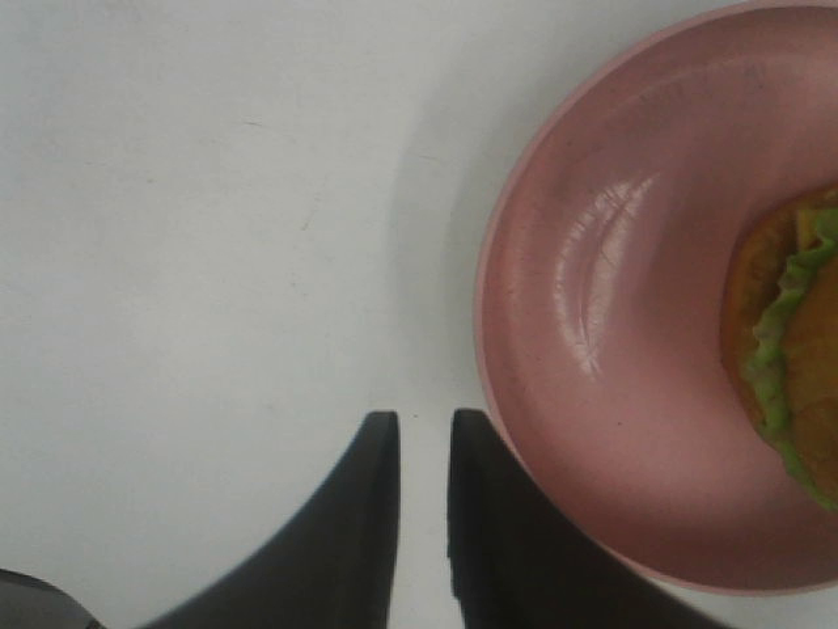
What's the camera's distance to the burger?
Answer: 7.6 in
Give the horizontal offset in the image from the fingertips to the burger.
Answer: right: 4.4 in
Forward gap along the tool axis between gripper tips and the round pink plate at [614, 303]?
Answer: 5.3 in
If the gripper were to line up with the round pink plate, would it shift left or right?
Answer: right
